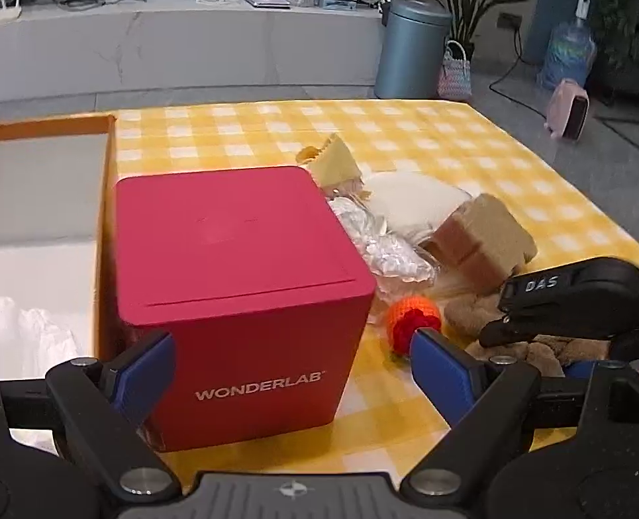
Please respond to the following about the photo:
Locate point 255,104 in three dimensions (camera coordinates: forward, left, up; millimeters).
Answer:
(646, 85, 209)

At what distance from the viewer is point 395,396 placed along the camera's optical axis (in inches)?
12.69

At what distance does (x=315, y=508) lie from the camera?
5.9 centimetres

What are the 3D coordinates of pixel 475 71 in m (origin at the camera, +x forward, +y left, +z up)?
(2.347, -0.818, 0.956)

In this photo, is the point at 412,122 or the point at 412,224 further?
the point at 412,122

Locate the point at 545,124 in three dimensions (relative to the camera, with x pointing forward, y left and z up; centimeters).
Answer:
(192.8, -98.8, 56.7)

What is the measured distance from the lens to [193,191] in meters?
0.273

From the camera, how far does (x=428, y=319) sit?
0.326 metres

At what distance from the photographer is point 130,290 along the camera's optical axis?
0.686 ft

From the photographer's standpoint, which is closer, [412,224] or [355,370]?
[355,370]

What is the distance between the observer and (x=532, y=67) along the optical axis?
248.4 centimetres

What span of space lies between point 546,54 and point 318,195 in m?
2.690

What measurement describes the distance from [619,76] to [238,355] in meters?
2.995

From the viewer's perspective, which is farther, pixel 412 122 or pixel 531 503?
pixel 412 122

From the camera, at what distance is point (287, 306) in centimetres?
21.6

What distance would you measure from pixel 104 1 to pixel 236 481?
1.894m

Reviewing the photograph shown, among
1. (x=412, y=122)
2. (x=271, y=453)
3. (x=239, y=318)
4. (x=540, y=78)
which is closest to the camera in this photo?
(x=239, y=318)

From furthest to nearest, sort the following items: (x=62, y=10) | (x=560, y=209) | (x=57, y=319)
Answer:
1. (x=62, y=10)
2. (x=560, y=209)
3. (x=57, y=319)

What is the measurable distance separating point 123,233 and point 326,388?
0.137m

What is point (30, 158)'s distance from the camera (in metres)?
0.326

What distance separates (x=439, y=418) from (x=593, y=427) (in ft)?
0.844

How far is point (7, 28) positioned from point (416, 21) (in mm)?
1449

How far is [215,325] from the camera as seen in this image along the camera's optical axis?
0.209 meters
